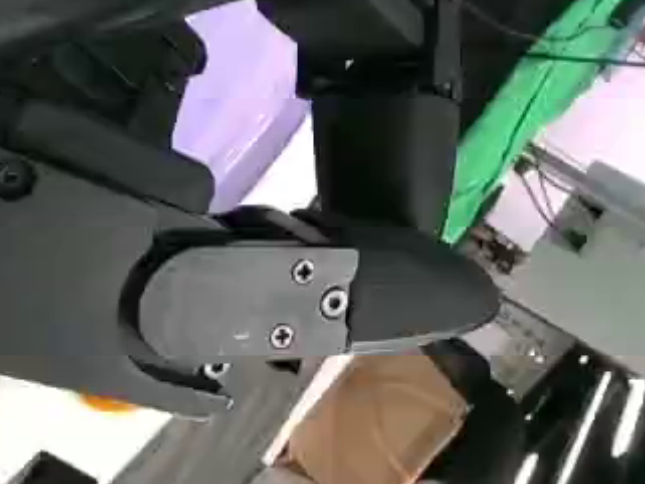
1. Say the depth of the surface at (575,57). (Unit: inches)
37.9 inches
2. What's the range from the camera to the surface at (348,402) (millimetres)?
1479 millimetres
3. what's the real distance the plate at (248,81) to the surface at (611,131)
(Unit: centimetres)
194.1 centimetres
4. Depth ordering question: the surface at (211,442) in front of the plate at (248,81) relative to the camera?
No
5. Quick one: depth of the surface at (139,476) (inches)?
161.4 inches
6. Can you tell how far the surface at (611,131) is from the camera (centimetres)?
215.0 centimetres
